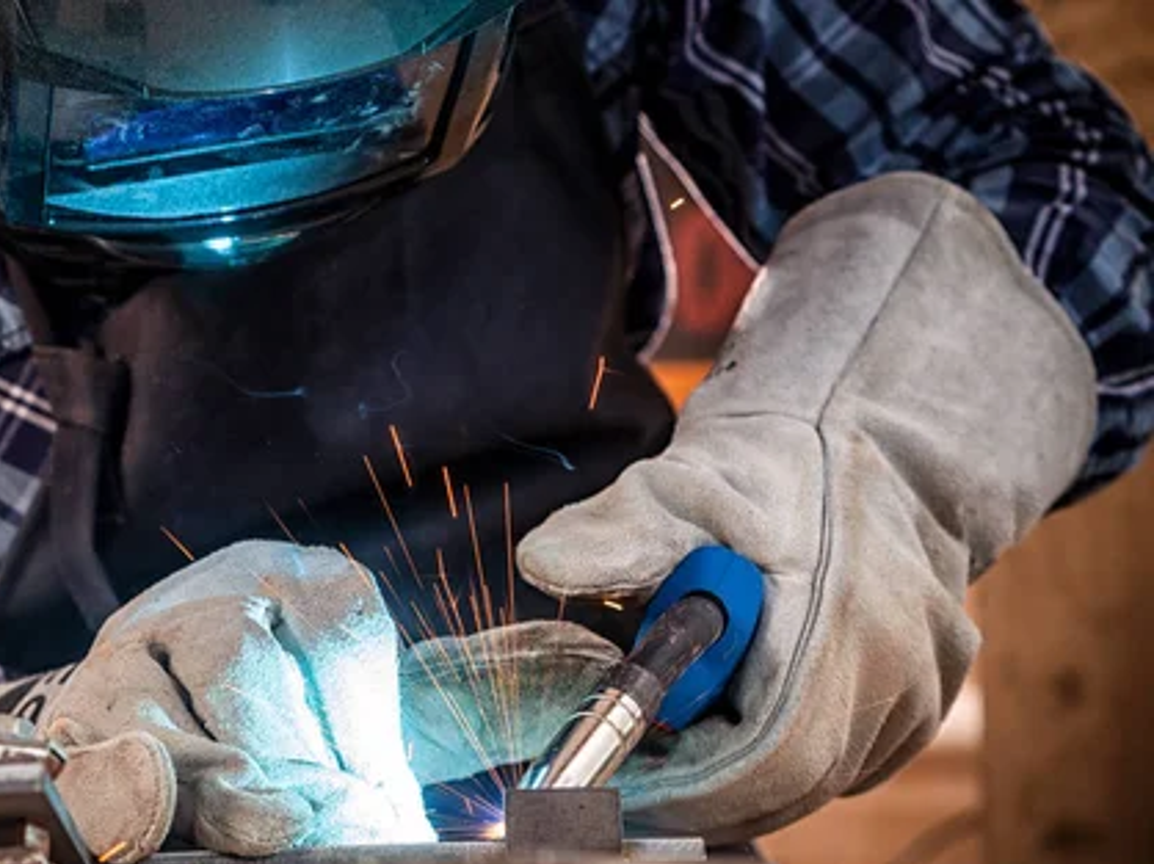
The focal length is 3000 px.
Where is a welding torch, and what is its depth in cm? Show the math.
Position in the image: (661, 669)
Edge pixels: (556, 788), (755, 564)
Span in the image = √((755 − 556)² + (788 − 564)²) = 300 px
Actual span ≈ 11.4 cm
Depth = focal length × actual span ÷ span in the image = 3000 × 11.4 ÷ 300 = 114.0 cm
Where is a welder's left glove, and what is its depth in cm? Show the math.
Position in the image: (846, 495)
Edge pixels: (691, 826), (978, 202)
Span in the image = √((978 − 691)² + (826 − 202)²) = 687 px
Actual span ≈ 29.2 cm
Depth = focal length × actual span ÷ span in the image = 3000 × 29.2 ÷ 687 = 127.5 cm
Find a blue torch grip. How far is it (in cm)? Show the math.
Position in the image: (727, 647)
Edge pixels: (686, 727), (724, 547)
Span in the image = √((724 − 686)² + (727 − 547)²) = 184 px
Actual span ≈ 7.2 cm
Depth = focal length × actual span ÷ span in the image = 3000 × 7.2 ÷ 184 = 117.4 cm
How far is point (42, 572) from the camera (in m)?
1.387
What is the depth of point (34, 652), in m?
1.407
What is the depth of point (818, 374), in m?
1.291
